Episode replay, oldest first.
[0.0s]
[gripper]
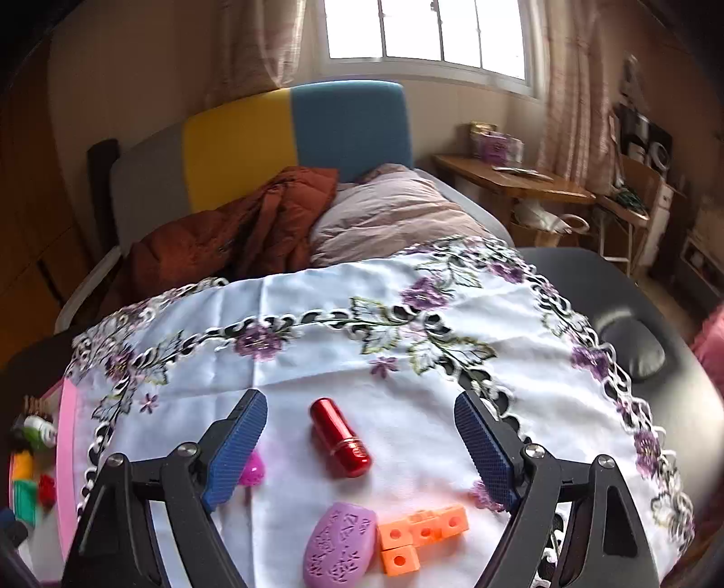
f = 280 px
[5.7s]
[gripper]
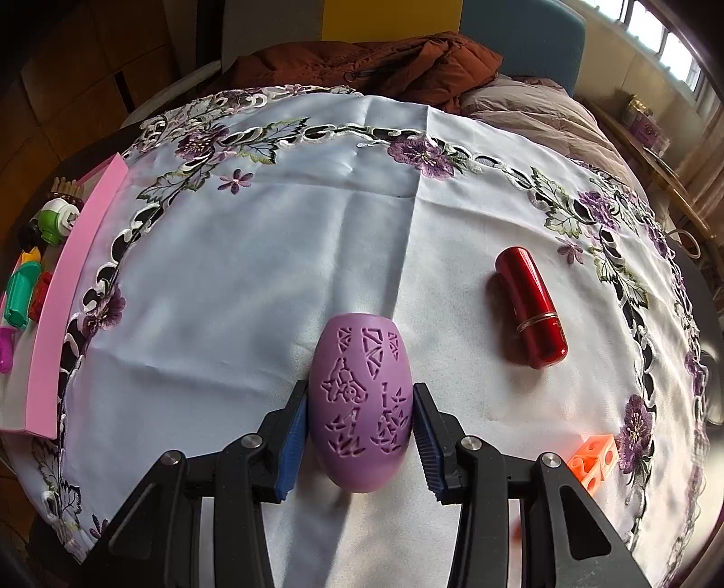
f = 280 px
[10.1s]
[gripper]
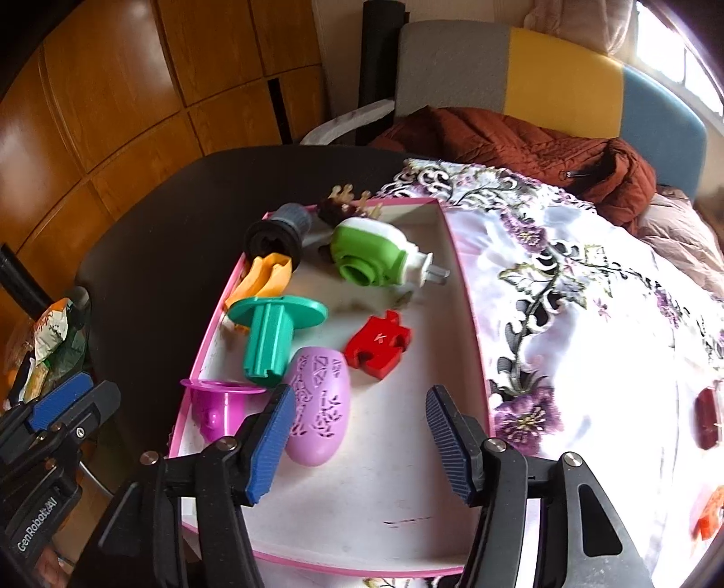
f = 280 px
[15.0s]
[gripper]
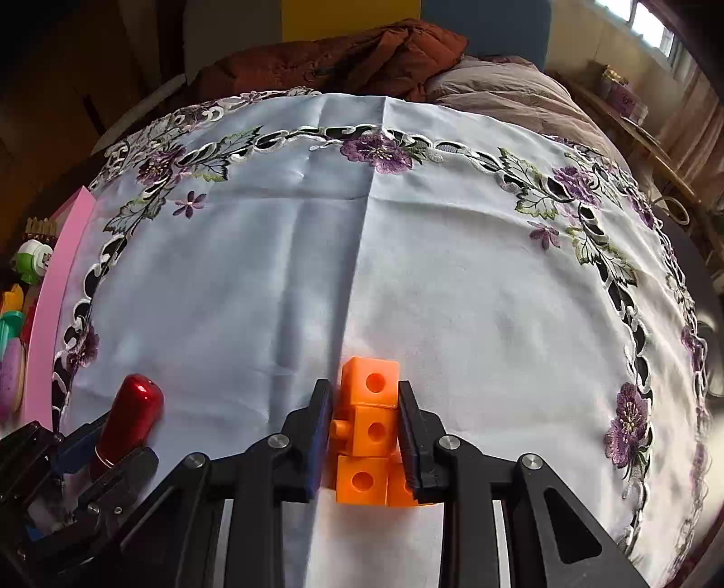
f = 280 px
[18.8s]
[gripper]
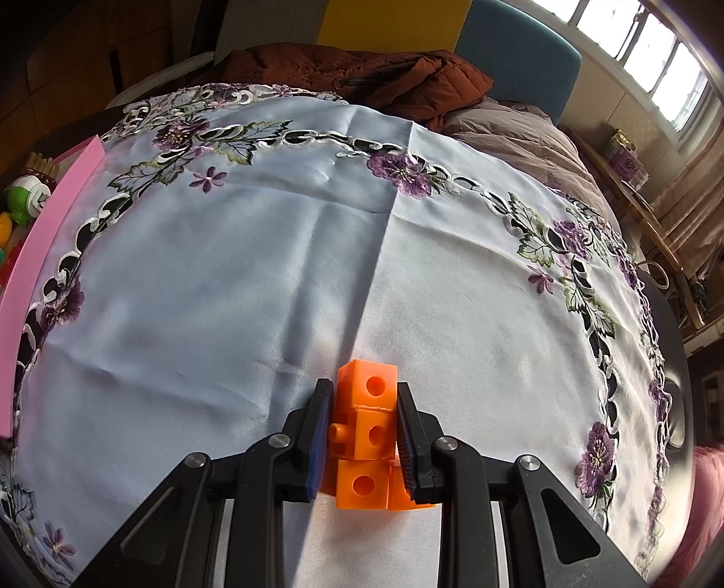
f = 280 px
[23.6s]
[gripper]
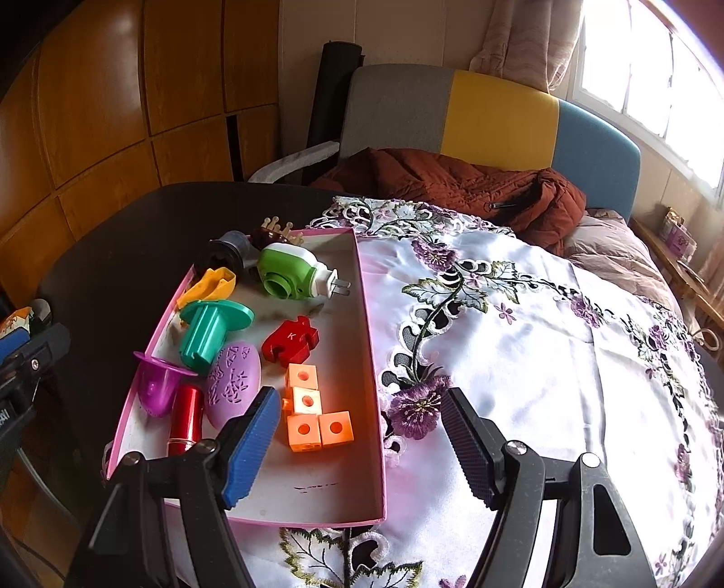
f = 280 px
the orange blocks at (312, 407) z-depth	17.2cm.
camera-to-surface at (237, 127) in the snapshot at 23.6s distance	91.9cm.
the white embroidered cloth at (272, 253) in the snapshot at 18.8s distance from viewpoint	14.8cm.
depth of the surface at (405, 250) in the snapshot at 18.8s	17.1cm.
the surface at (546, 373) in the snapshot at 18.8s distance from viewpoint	15.4cm.
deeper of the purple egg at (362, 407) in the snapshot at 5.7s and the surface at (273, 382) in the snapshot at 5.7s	The surface at (273, 382) in the snapshot at 5.7s.
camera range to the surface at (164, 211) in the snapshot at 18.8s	14.1cm.
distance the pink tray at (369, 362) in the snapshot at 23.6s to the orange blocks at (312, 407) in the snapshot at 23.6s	5.2cm.
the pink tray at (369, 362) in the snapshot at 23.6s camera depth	19.6cm.
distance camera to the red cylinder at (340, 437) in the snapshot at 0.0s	19.8cm.
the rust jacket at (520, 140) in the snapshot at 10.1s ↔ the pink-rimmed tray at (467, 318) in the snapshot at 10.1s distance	63.4cm.
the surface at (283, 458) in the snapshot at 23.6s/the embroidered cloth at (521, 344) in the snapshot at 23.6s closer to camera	The surface at (283, 458) in the snapshot at 23.6s.
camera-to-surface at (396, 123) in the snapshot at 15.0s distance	21.7cm.
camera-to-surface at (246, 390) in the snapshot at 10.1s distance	15.0cm.
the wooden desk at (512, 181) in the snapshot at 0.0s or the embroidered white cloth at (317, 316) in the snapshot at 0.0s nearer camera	The embroidered white cloth.
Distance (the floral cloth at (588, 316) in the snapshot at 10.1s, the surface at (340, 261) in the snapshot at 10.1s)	22.3cm.
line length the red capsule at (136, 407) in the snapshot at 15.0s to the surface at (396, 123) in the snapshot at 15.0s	29.5cm.
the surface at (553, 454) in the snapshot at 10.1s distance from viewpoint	13.1cm.
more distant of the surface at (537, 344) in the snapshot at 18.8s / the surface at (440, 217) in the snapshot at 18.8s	The surface at (440, 217) in the snapshot at 18.8s.
